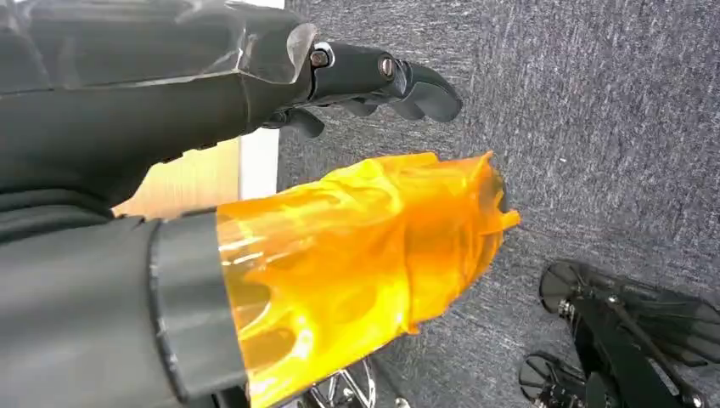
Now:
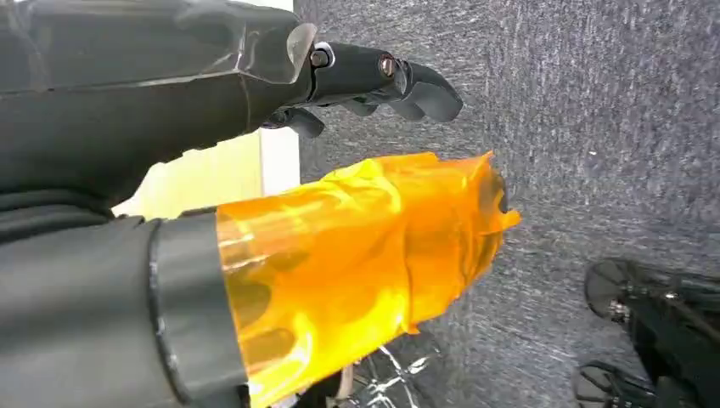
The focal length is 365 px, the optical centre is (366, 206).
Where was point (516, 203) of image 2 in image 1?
hidden
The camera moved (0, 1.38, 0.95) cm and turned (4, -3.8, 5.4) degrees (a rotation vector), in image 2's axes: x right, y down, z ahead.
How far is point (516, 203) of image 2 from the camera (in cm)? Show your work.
In image 1: hidden, so can't triangulate
Depth ≈ 57.4 cm
